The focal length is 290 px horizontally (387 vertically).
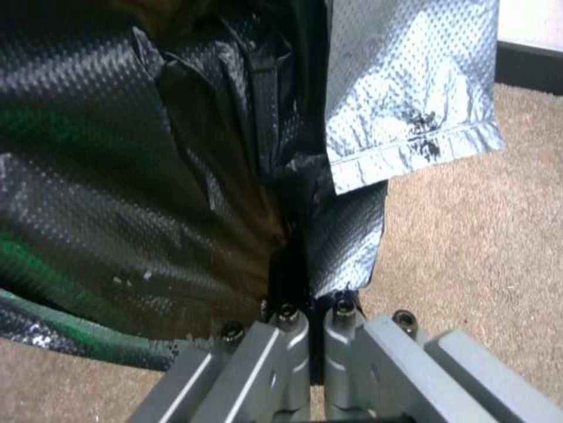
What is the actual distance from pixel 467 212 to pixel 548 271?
10.5 cm

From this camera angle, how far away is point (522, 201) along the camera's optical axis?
39.4 cm

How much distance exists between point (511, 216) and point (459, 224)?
0.078 metres

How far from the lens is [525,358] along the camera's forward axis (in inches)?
12.40

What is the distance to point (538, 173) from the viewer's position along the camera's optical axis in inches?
16.26

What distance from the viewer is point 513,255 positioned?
362mm

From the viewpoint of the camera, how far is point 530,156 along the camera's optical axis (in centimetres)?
42.3

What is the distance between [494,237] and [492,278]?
4.6 cm

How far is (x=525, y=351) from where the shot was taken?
31.8 cm

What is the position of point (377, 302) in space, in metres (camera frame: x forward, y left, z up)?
(0.330, -0.112, -0.078)

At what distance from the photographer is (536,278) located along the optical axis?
13.86 inches

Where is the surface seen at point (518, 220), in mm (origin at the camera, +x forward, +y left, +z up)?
(382, -322, -7)

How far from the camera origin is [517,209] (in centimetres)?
38.8

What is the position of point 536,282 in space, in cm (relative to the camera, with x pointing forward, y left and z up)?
(35.0, -31.7, -6.5)

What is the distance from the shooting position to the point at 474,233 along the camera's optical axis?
1.221 feet
